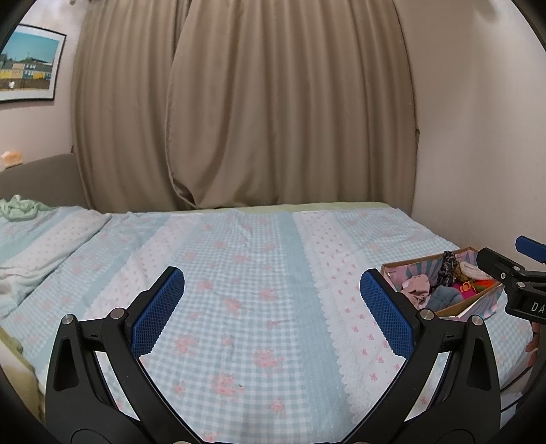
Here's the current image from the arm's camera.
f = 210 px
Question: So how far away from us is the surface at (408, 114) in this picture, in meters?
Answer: 0.895

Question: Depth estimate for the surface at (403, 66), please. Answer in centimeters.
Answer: 81.2

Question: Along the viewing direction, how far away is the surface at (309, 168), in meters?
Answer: 1.086

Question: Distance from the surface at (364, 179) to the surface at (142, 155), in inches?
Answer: 49.6

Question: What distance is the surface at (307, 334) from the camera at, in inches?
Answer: 13.9

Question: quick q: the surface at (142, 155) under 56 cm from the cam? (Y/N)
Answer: N

